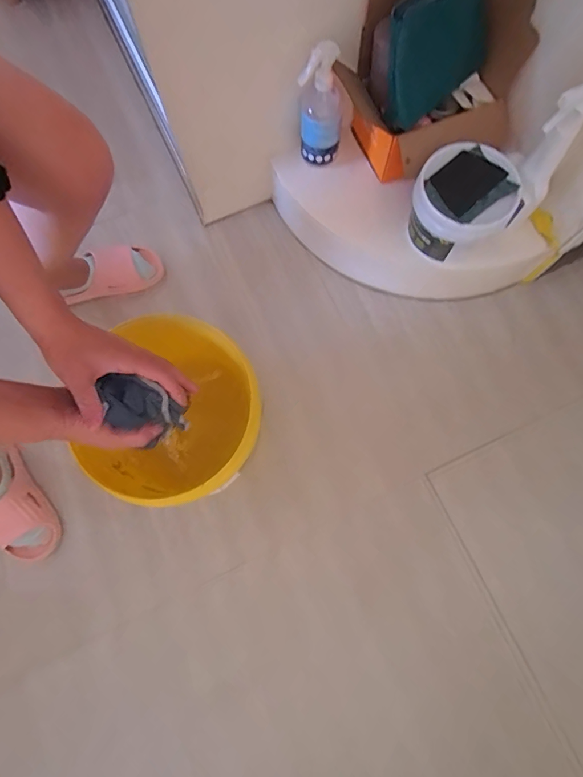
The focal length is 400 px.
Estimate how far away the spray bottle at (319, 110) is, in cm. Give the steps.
Edge pixels: (318, 43), (322, 165)
Physical span ≈ 21.5 cm
Apparent span = √((322 - 318)² + (165 - 43)²) = 122 px
Distance = focal length × physical span / apparent span = 400 × 21.5 / 122 = 70.5 cm
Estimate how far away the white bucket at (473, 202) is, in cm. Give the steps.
Edge pixels: (443, 147), (442, 262)
Physical span ≈ 19.9 cm
Apparent span = √((443 - 442)² + (262 - 147)²) = 115 px
Distance = focal length × physical span / apparent span = 400 × 19.9 / 115 = 69.2 cm
